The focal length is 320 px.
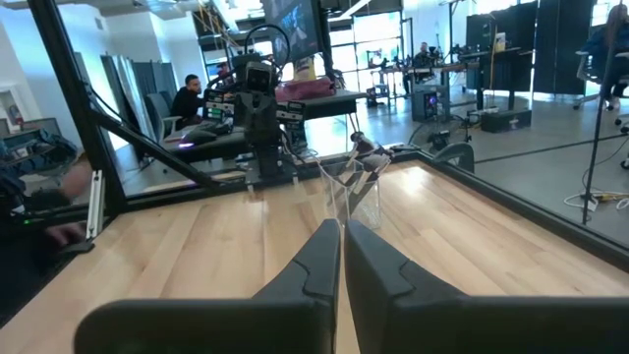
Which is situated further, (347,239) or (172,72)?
(172,72)

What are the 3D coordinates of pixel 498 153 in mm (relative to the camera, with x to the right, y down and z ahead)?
(1885, -258, 3197)

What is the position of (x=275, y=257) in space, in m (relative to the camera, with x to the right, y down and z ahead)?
(-0.052, 0.112, 0.463)

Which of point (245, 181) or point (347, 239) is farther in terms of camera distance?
point (245, 181)

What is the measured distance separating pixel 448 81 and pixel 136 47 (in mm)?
4433

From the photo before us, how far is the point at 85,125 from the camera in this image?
658 millimetres

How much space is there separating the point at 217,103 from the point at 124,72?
500.7cm

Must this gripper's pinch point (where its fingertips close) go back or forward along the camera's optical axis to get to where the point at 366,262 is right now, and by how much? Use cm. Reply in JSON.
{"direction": "back", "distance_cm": 3.0}

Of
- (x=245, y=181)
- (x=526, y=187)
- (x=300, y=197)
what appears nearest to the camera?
(x=300, y=197)

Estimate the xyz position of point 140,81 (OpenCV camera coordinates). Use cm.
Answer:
(-254.0, -145.8, 470.7)

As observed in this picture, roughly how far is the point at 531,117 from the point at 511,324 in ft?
15.955

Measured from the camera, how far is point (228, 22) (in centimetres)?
451.0

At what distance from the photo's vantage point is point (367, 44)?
14.810 ft

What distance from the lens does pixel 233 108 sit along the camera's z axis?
567 mm

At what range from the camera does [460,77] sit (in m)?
4.550

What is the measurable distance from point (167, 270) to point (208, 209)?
0.708 feet

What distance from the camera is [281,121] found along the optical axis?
61.6 cm

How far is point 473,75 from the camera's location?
425.2 centimetres

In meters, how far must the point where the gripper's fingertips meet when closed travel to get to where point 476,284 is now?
0.314

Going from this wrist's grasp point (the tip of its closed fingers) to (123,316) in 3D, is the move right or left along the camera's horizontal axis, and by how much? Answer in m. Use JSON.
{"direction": "left", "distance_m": 0.031}

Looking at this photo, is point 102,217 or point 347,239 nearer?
point 347,239

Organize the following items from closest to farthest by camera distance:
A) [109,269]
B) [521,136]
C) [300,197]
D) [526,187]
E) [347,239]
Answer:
1. [347,239]
2. [109,269]
3. [300,197]
4. [526,187]
5. [521,136]

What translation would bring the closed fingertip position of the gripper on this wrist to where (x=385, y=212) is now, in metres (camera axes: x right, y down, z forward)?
(0.116, 0.038, 0.436)

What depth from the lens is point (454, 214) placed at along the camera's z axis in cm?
50.4

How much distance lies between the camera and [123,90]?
468.1 centimetres

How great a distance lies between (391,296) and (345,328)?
0.288m

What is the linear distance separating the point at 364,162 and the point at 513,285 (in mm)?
239
